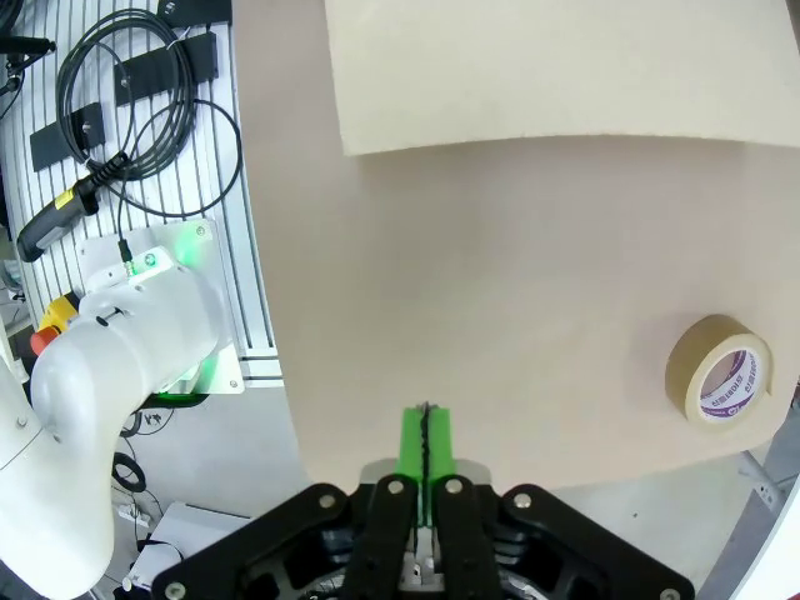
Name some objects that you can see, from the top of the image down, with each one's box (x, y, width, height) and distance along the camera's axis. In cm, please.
- cream paper sheet: [326, 0, 474, 155]; 22.6 cm
- beige masking tape roll: [665, 315, 107, 116]; 38.7 cm

